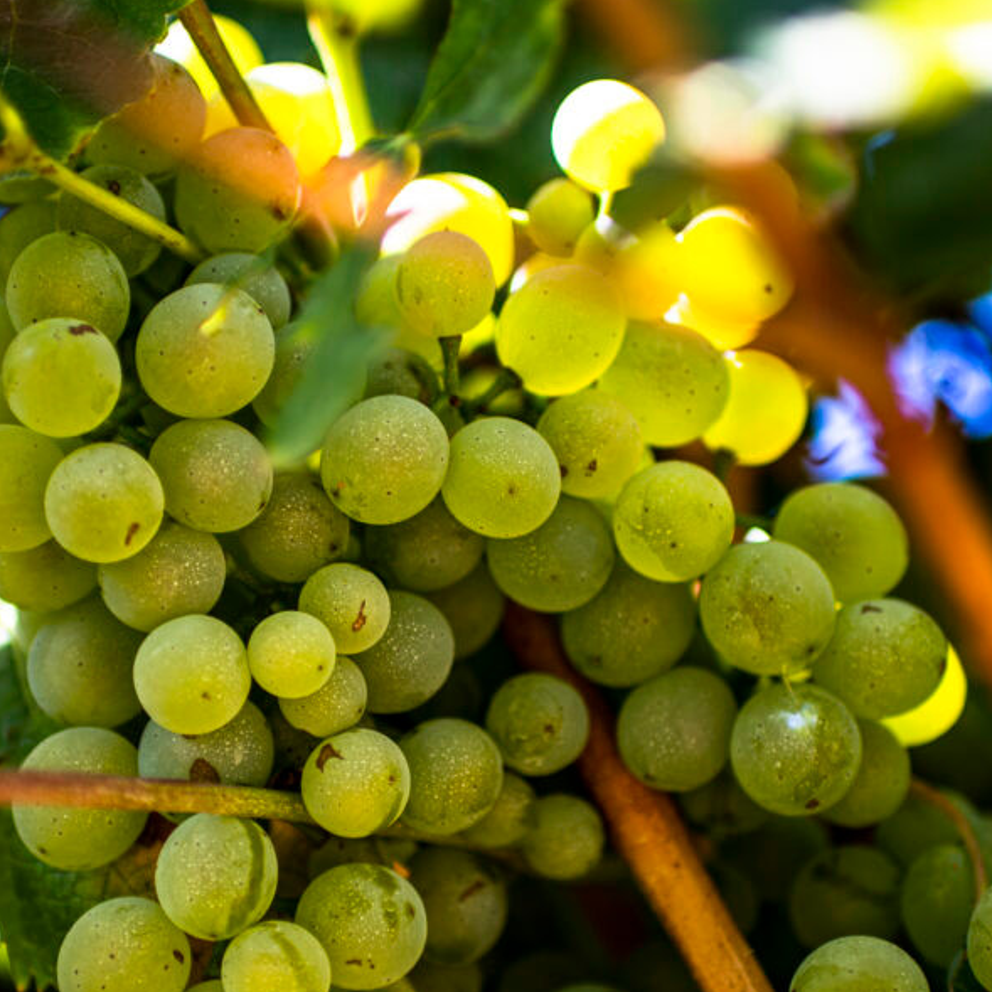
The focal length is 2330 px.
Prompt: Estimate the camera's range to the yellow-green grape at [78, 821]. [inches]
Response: Maybe 9.1 in.

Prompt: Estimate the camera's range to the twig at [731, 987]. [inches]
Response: Maybe 9.3 in.

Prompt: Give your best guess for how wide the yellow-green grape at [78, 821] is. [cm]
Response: Maybe 1.4 cm.

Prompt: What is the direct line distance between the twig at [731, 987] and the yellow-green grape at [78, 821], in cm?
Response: Straight line: 6.8 cm.

